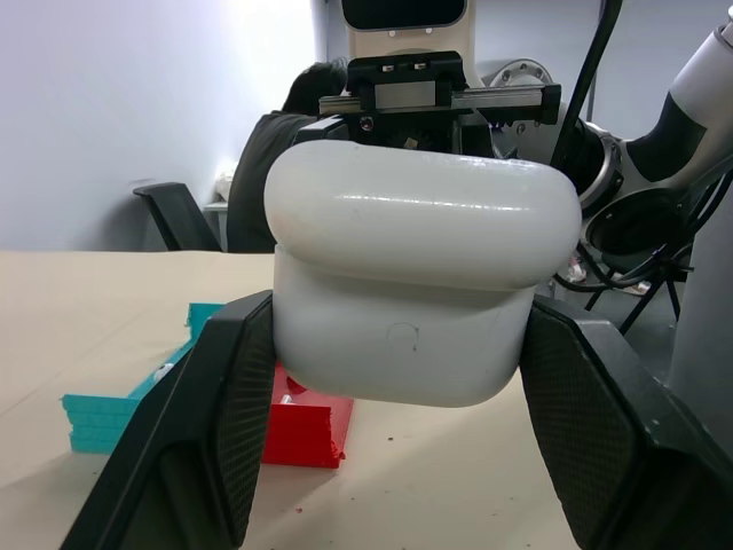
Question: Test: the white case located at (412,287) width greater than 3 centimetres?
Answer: yes

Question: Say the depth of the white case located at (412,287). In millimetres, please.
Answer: 83

